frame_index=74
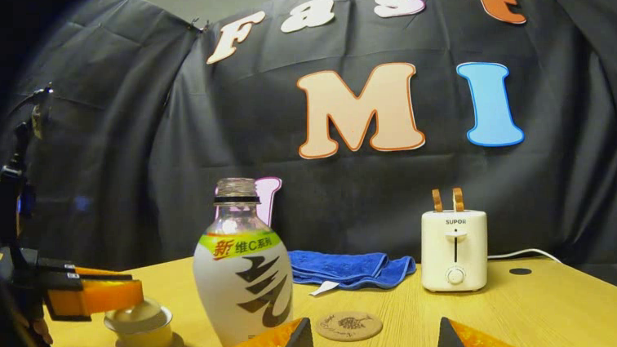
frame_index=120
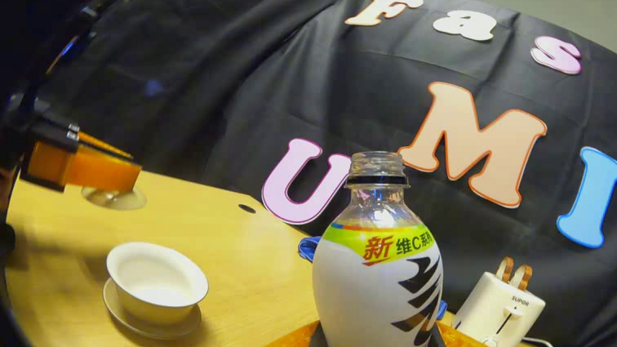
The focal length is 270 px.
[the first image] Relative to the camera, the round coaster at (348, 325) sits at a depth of 32.5 centimetres.
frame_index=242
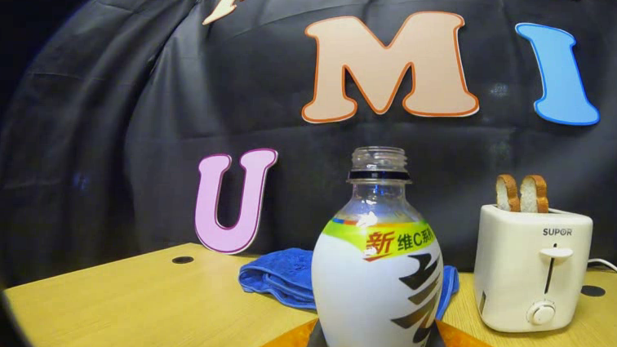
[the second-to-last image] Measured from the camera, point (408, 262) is 9.2 centimetres away.
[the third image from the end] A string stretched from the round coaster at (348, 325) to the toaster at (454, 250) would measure 26.8 centimetres.
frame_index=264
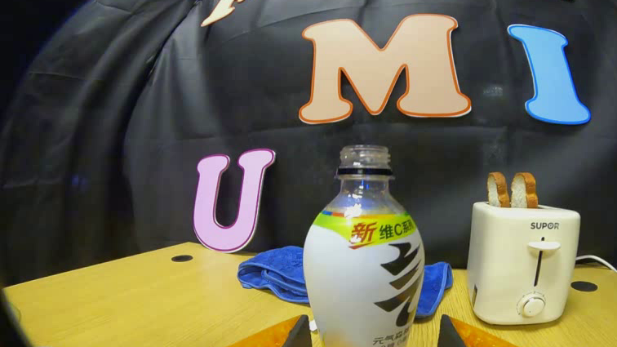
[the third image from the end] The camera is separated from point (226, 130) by 113.4 centimetres.
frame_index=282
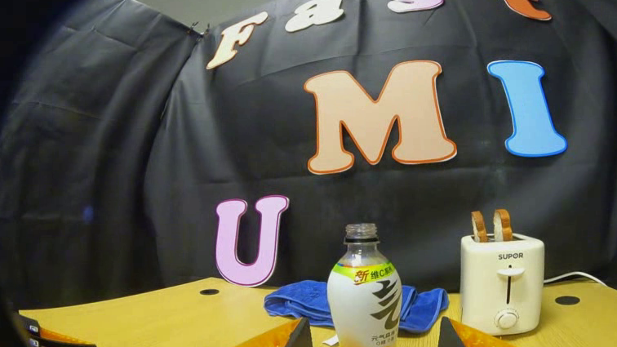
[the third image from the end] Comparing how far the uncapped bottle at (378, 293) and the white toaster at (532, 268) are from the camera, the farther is the white toaster.
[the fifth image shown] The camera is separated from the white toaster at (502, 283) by 25.9 centimetres.
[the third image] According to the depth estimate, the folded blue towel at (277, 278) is 42.7 centimetres from the camera.
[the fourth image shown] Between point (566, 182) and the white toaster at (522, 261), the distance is 47.3 centimetres.
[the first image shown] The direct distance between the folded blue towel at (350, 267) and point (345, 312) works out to 22.3 centimetres.
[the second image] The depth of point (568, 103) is 55.2 centimetres.
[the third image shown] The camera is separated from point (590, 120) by 37.7 centimetres.
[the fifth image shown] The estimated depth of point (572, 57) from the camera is 48.4 centimetres.
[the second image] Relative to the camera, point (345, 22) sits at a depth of 115.4 centimetres.
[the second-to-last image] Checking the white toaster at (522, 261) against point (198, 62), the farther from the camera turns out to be point (198, 62).
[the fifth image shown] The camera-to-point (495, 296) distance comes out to 26.2 centimetres.
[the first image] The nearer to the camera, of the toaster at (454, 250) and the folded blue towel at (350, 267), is the toaster.
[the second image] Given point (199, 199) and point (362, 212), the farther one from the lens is point (199, 199).
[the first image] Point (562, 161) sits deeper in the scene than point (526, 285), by 22.1 centimetres.
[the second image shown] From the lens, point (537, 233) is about 53.9 centimetres away.
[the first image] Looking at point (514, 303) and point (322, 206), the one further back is point (322, 206).
